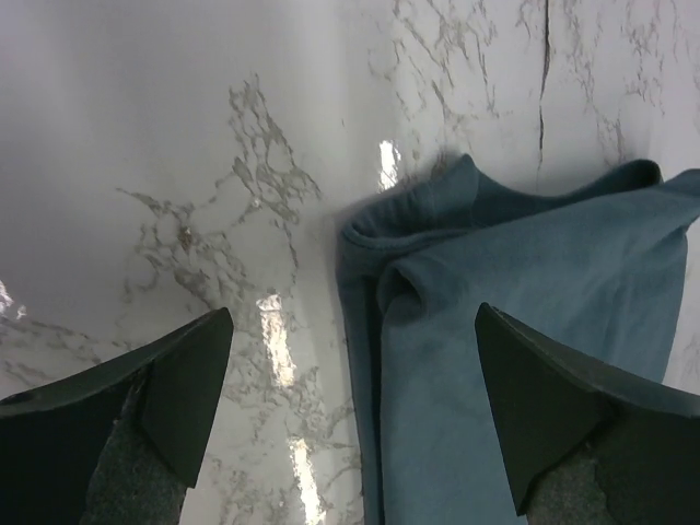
### distance left right from fingers to the slate blue-grey t-shirt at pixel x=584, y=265? Report lengths in cm. Number only. Positive means right.
+10.7

### Still short of the slate blue-grey t-shirt after the jaws advance 2 cm straight ahead?
Yes.

